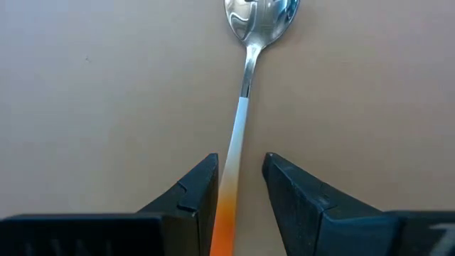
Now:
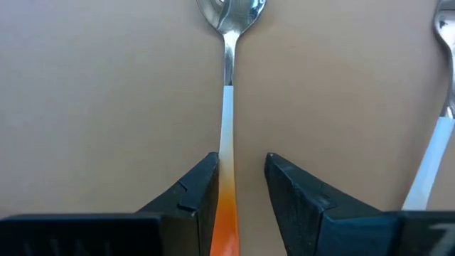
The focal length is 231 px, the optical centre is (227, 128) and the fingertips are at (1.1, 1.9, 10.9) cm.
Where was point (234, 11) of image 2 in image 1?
[260, 23]
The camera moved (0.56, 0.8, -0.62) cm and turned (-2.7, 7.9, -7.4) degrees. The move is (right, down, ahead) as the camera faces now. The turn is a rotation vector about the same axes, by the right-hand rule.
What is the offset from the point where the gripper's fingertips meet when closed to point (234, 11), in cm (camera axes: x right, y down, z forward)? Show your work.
In image 1: (260, 23)
Lens distortion: small, but the shift is too small to rely on once the turn is undone
Depth ≈ 10.8 cm
Right of the camera = (x - centre x) × depth / focal length = (234 - 227) × 10.8 / 231 = 0.3 cm
Down from the camera = (y - centre y) × depth / focal length = (11 - 128) × 10.8 / 231 = -5.5 cm
Offset = (right, down, depth) - fingertips = (0.3, -5.5, 10.8) - (1.1, 1.9, 10.9) = (-0.8, -7.4, -0.1) cm
Between the fingers? no
